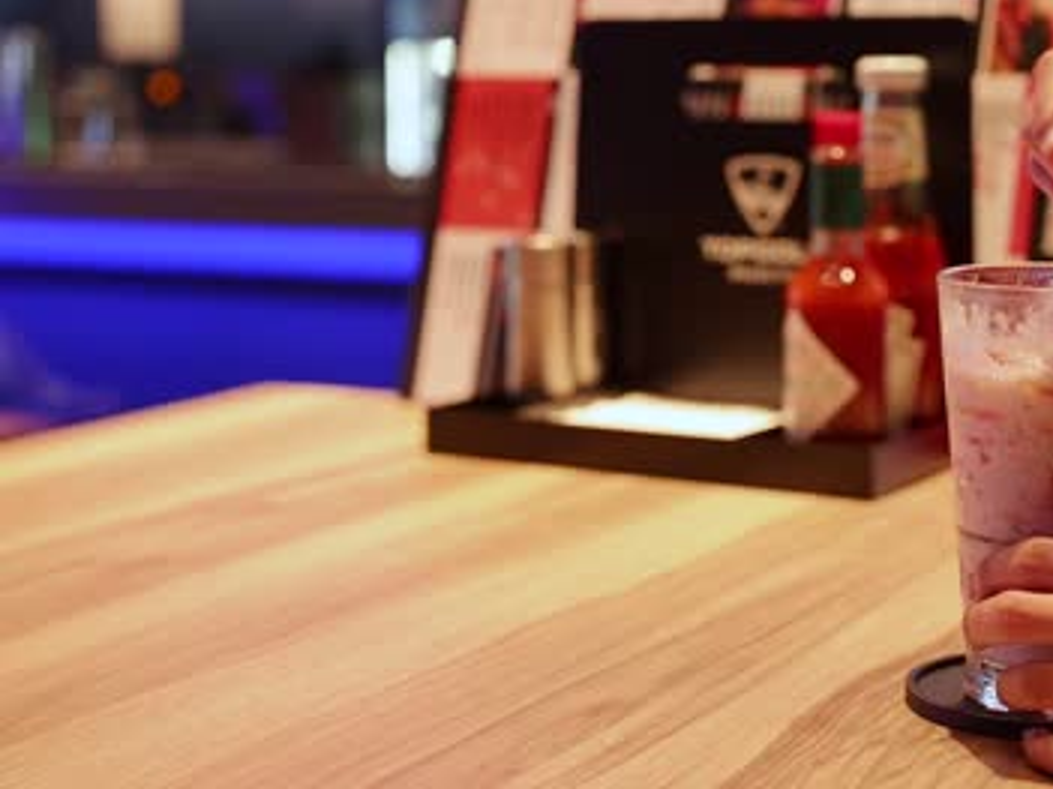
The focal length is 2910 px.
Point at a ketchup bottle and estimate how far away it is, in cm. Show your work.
Pixel: (904, 223)
Edges: (886, 55), (925, 424)
Size in the image = sqrt((925 - 886)^2 + (424 - 55)^2) = 371 px
Physical size: about 19.0 cm
Depth = focal length * physical size / size in the image = 2910 * 19.0 / 371 = 149.0 cm
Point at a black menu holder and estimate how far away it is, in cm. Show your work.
Pixel: (718, 247)
Edges: (634, 469), (802, 25)
Size in the image = sqrt((802 - 634)^2 + (469 - 25)^2) = 475 px
Physical size: about 26.4 cm
Depth = focal length * physical size / size in the image = 2910 * 26.4 / 475 = 161.7 cm
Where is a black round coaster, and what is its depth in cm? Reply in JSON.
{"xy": [973, 718], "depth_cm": 107.0}
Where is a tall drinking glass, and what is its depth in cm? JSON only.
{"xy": [1051, 415], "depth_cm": 105.6}
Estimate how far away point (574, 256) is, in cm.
157.2
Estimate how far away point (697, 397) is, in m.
1.620
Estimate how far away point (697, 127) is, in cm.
162.3
